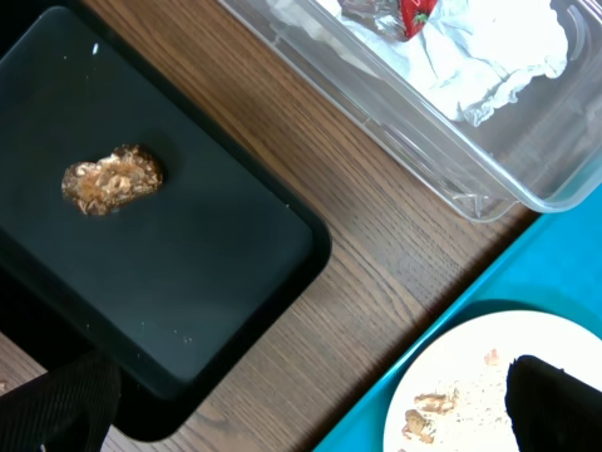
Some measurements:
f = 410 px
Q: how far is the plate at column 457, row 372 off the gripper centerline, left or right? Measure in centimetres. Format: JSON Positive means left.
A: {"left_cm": -10.5}
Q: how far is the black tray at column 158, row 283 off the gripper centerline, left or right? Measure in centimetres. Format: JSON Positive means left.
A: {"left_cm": 11.2}
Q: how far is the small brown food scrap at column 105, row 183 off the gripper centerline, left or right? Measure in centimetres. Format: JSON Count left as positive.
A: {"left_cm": 13.6}
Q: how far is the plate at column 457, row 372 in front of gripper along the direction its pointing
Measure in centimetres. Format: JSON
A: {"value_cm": 14.9}
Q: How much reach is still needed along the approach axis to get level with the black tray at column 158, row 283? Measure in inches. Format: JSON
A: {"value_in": 6.9}
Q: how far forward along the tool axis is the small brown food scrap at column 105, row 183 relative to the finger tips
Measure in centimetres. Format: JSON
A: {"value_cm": 18.0}
